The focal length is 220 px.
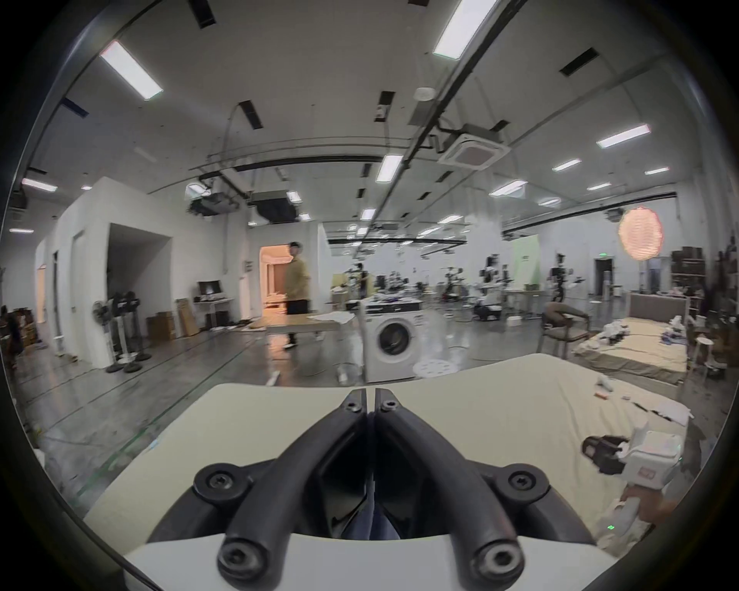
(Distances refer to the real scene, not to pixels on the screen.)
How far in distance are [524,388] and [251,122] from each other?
684.8cm

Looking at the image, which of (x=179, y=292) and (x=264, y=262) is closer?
(x=179, y=292)

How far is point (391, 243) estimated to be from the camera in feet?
27.223

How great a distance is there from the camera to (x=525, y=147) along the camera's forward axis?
4.716 meters

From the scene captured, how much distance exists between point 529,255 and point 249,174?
26.842 ft

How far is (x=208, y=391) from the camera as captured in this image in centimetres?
81.0

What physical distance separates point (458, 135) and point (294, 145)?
186.16 inches

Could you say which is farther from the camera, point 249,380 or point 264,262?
point 264,262

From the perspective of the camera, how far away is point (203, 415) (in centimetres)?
61.9

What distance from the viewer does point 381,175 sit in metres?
4.379

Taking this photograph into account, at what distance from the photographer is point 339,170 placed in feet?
23.632

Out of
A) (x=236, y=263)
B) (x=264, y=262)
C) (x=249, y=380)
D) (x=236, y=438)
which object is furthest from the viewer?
(x=264, y=262)

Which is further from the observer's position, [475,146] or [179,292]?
[179,292]

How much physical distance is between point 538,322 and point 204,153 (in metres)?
10.215

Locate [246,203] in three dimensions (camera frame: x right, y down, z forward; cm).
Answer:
(-381.4, -283.7, 562.7)

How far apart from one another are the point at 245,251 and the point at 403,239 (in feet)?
18.821

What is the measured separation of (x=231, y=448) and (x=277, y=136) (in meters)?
6.806

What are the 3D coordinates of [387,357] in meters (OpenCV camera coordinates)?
(0.172, 0.630, 2.174)

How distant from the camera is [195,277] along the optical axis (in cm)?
451.0

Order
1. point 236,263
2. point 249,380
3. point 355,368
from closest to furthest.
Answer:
1. point 249,380
2. point 355,368
3. point 236,263

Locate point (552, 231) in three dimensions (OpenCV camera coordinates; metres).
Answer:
(8.194, -2.925, 7.296)

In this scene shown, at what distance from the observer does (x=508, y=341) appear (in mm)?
3170

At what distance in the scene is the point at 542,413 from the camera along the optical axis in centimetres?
56.8
